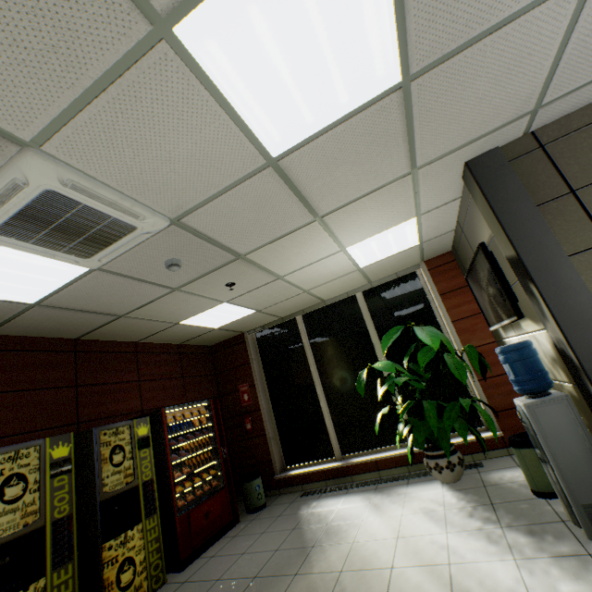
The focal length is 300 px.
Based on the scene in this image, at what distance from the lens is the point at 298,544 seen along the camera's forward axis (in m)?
3.60

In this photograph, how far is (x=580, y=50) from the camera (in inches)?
79.3

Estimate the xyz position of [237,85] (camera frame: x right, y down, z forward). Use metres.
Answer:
(-0.32, -1.15, 1.62)

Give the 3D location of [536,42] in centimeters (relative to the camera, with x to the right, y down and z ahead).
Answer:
(152, -160, 187)

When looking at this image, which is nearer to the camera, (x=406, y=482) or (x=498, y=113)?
(x=498, y=113)

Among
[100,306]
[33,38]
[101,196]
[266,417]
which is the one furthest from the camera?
[266,417]

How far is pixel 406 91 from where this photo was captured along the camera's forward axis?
6.42ft

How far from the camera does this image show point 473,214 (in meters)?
3.33

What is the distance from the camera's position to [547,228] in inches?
98.1

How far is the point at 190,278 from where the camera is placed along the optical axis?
11.8 ft

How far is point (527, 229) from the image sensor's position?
8.36 ft

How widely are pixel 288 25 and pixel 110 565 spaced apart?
4831 millimetres

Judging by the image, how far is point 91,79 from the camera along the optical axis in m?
1.41

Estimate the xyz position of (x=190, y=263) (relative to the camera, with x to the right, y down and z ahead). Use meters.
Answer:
(-1.16, -0.36, 3.24)

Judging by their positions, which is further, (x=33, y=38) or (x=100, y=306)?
(x=100, y=306)

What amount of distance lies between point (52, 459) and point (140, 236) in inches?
99.4

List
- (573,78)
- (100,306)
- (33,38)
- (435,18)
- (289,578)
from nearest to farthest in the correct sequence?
(33,38) → (435,18) → (573,78) → (289,578) → (100,306)

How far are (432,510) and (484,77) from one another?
169 inches

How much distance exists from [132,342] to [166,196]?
388cm

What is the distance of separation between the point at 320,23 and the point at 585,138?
102 inches

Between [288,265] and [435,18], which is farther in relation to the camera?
[288,265]

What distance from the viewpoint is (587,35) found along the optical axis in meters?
1.92

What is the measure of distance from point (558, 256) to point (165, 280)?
3821 millimetres
